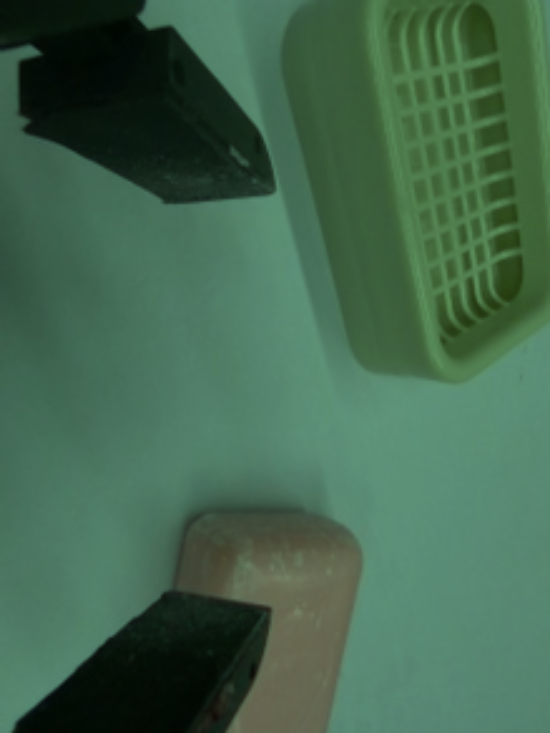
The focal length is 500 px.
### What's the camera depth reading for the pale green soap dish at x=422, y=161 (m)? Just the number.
0.157

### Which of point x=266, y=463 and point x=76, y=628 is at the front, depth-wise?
point x=76, y=628

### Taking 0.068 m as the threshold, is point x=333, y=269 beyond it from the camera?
Yes.

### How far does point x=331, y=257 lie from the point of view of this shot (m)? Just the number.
0.161

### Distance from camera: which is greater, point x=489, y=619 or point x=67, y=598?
point x=489, y=619

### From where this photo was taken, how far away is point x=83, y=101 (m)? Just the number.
0.060

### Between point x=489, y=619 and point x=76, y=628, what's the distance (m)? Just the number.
0.214

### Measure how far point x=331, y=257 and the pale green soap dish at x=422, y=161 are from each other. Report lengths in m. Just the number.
0.043

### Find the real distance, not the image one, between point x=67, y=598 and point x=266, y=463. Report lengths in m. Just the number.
0.066

